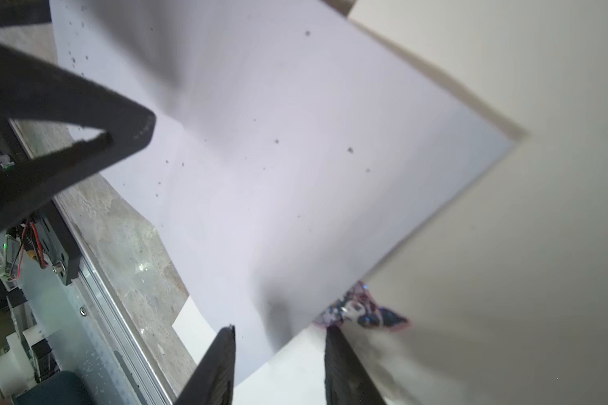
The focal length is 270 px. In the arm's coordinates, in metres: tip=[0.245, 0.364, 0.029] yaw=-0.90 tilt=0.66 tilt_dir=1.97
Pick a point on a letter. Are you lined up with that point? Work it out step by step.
Letter: pixel (299, 137)
Where the gripper would land if lowered straight down: (288, 323)
Error right in the picture ≈ 0.006 m
Error up in the picture ≈ 0.067 m
Picture right, in the arm's axes = (cos(yaw), sin(yaw)) = (cos(-0.90), sin(-0.90)) = (0.622, -0.783)
Picture up, in the arm's axes = (-sin(yaw), cos(yaw)) = (0.783, 0.622)
Move = error right × picture right + error up × picture up = 0.006 × (0.622, -0.783) + 0.067 × (0.783, 0.622) = (0.056, 0.037) m
New position = tip + move = (0.245, 0.364) + (0.056, 0.037) = (0.301, 0.401) m
Distance to move = √(0.056² + 0.037²) = 0.067 m
Lined up (within 0.02 m)? 0.067 ≥ 0.02, so no
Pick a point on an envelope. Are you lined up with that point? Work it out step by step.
Envelope: pixel (552, 180)
Where the gripper would land if lowered straight down: (288, 323)
Error right in the picture ≈ 0.058 m
Error up in the picture ≈ 0.063 m
Picture right, in the arm's axes = (cos(yaw), sin(yaw)) = (cos(-0.90), sin(-0.90)) = (0.622, -0.783)
Picture up, in the arm's axes = (-sin(yaw), cos(yaw)) = (0.783, 0.622)
Move = error right × picture right + error up × picture up = 0.058 × (0.622, -0.783) + 0.063 × (0.783, 0.622) = (0.085, -0.006) m
New position = tip + move = (0.245, 0.364) + (0.085, -0.006) = (0.330, 0.358) m
Distance to move = √(0.085² + (-0.006)²) = 0.085 m
Lined up (within 0.02 m)? 0.085 ≥ 0.02, so no
